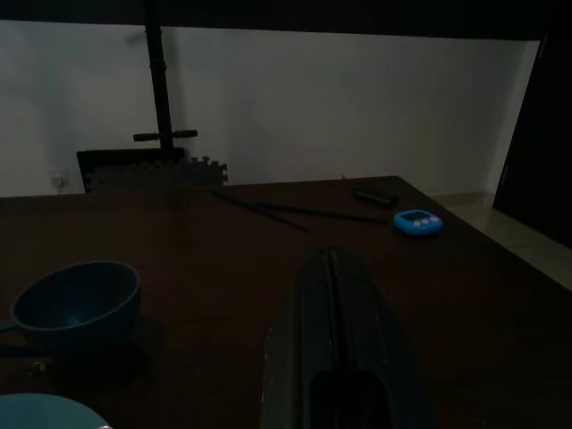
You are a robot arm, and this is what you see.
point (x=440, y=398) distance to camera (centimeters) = 28.8
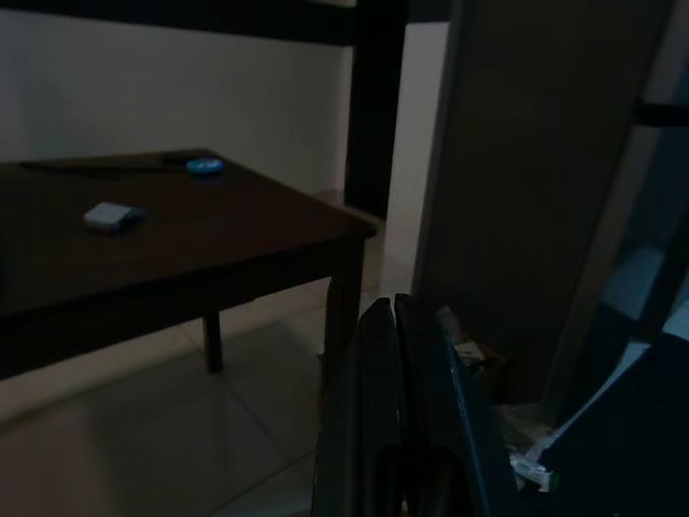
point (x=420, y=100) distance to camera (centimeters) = 111.9
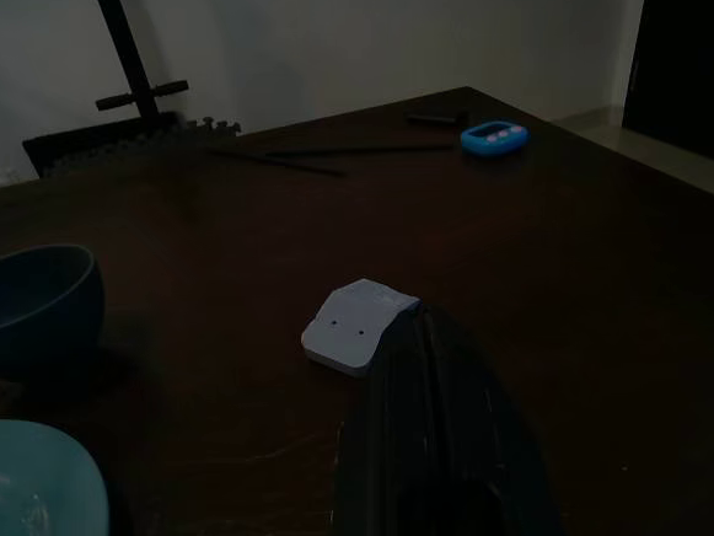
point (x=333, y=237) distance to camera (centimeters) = 42.8
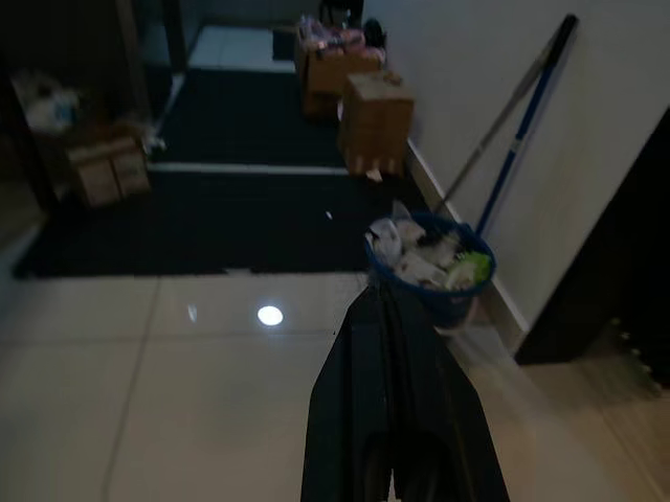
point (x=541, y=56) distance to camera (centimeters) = 92.1
